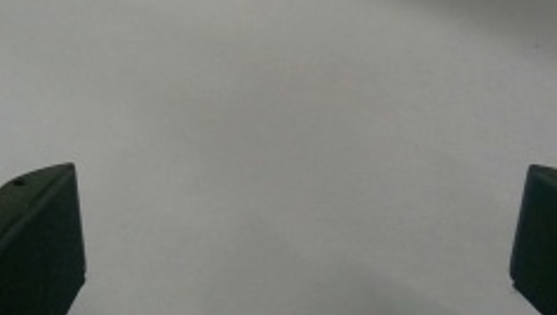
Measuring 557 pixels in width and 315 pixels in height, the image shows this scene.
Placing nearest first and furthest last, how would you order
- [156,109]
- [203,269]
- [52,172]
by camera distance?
1. [52,172]
2. [203,269]
3. [156,109]

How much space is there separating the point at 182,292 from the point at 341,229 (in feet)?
0.155

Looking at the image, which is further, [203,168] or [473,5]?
[473,5]

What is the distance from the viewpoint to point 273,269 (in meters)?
0.138

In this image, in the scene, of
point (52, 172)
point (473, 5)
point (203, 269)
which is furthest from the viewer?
point (473, 5)

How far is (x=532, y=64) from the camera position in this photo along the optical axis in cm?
17.5

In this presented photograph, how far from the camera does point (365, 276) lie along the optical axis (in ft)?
0.452

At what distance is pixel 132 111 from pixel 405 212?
3.49 inches

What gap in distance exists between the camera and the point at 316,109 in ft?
0.537

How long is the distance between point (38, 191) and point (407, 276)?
0.320 feet

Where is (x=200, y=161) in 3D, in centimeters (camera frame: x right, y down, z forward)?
(-2.4, 0.1, 15.3)

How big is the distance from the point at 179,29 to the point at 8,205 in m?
0.116

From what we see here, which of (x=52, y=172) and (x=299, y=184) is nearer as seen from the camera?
(x=52, y=172)

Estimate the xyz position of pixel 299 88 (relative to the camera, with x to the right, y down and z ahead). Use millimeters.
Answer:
(7, -22, 167)

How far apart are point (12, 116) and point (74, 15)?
4.5 centimetres

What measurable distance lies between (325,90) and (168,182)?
0.059m

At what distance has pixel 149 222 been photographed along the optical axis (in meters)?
0.142

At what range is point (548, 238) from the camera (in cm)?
9.0

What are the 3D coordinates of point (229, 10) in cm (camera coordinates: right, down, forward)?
(-1.8, -5.3, 18.3)

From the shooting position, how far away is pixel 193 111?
0.161 m

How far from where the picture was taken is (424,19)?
0.603ft

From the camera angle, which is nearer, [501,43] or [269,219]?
[269,219]

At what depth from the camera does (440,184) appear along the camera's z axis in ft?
0.499
